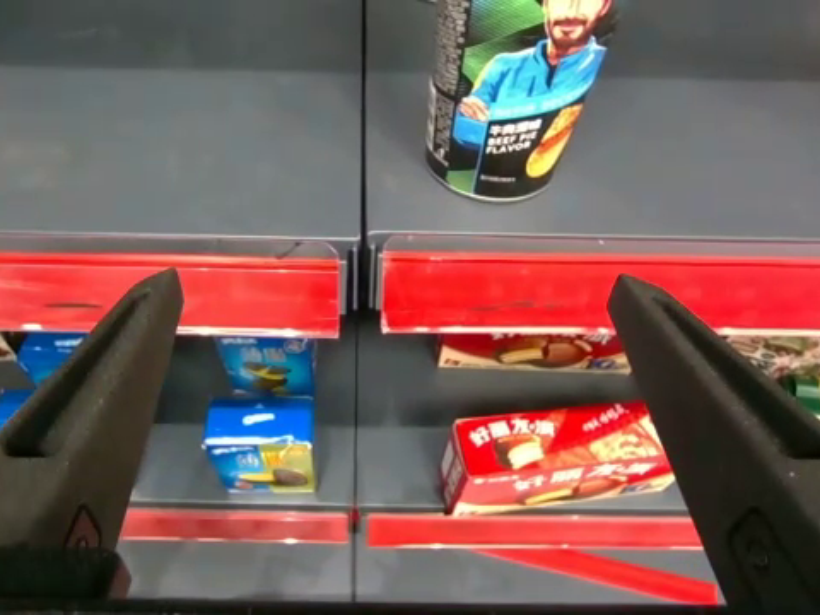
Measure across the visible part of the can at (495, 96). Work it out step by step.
Physical size ≈ 6.8 cm
Opposite edges: (429, 92), (584, 102)
Size in the image = √((584 − 429)² + (102 − 92)²) = 155 px
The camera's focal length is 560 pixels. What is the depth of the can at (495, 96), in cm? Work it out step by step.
Distance = focal length × physical size / size in the image = 560 × 6.8 / 155 = 24.6 cm
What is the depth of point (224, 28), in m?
0.37
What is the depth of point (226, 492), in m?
0.56
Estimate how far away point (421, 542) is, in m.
0.58
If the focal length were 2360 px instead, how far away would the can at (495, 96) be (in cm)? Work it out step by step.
Distance = focal length × physical size / size in the image = 2360 × 6.8 / 155 = 103.5 cm
